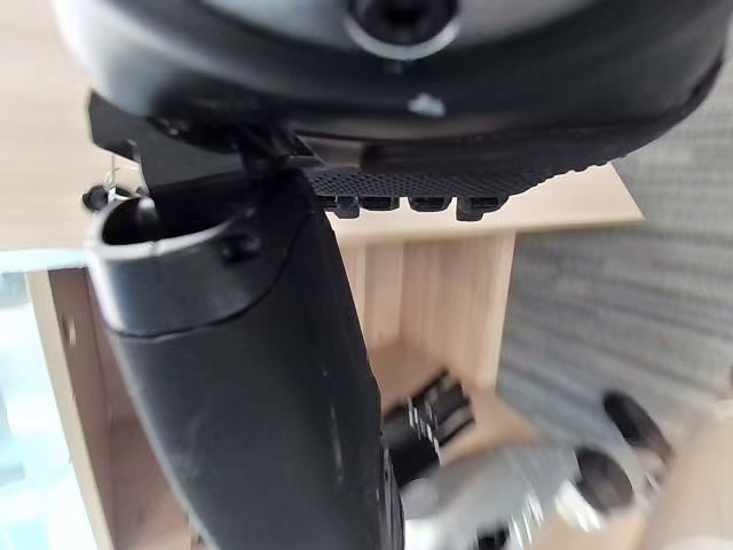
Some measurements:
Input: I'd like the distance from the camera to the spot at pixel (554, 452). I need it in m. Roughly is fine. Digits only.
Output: 0.36
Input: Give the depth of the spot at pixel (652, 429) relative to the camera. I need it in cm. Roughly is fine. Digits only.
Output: 65
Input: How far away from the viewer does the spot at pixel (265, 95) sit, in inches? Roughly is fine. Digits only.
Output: 2
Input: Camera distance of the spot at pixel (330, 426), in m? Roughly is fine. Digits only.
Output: 0.07
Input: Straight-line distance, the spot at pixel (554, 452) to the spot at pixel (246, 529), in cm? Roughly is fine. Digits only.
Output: 38
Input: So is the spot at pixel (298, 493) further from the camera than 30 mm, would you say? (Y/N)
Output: Y
